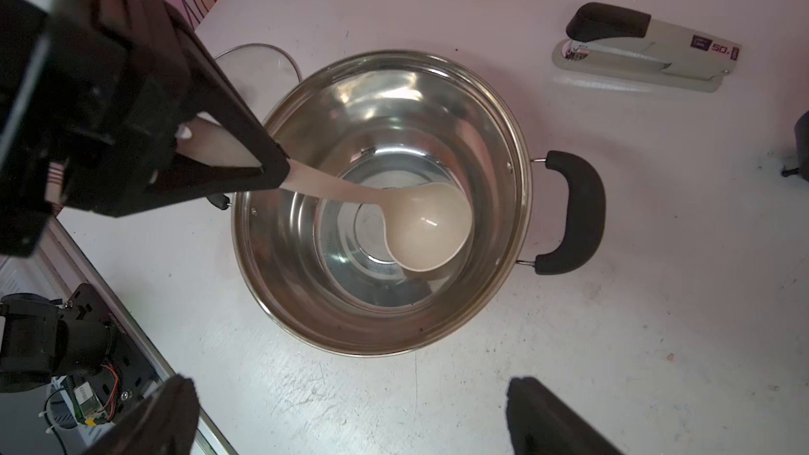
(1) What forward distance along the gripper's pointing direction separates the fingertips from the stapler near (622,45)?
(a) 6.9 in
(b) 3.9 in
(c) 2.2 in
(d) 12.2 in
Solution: d
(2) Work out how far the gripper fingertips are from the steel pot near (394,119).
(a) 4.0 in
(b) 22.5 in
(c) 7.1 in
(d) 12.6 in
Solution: d
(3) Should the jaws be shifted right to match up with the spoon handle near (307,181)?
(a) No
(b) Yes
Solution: a
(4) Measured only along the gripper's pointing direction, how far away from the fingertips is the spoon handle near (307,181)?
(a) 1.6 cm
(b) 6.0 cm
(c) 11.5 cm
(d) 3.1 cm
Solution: c
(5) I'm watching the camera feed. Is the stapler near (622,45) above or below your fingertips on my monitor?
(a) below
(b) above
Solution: b
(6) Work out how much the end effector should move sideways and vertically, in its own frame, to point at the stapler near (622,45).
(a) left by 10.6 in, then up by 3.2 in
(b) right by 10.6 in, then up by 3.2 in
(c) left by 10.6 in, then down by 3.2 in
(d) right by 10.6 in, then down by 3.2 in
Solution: b
